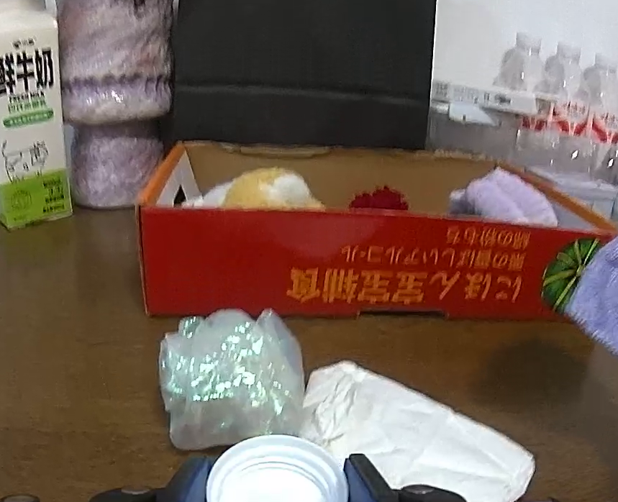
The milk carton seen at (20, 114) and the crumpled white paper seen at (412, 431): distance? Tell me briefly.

Somewhere around 44.8 cm.

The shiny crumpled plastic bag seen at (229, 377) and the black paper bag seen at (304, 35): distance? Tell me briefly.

Somewhere around 40.6 cm.

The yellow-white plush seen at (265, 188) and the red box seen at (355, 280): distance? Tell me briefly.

Somewhere around 7.7 cm.

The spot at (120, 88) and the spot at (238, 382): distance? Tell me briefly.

Somewhere around 39.5 cm.

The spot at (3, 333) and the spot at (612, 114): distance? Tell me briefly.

Somewhere around 71.6 cm.

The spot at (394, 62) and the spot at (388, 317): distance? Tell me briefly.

Somewhere around 29.3 cm.

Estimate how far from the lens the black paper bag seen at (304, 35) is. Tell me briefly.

Around 50.2 cm.

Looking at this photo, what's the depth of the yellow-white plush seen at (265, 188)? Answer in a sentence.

It's roughly 31.6 cm from the lens.

